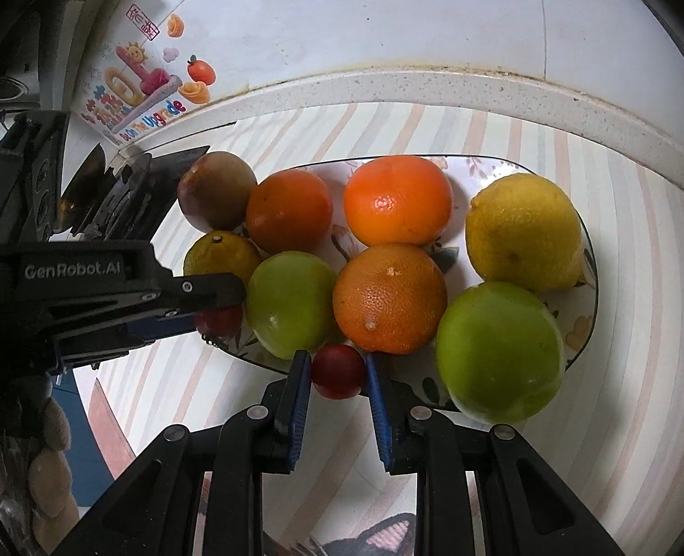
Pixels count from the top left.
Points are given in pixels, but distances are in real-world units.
Prompt: How far is the spot at (191, 110) away from the spot at (393, 283)?
Response: Approx. 0.546 metres

Prompt: the spot at (191, 110) or the spot at (488, 167) nearer to camera
Response: The spot at (488, 167)

Prompt: What is the distance between the camera and the spot at (322, 304)?
Response: Approx. 0.140 metres

Prompt: Would the spot at (315, 195) be farther from the viewpoint than the spot at (373, 392)?
Response: Yep

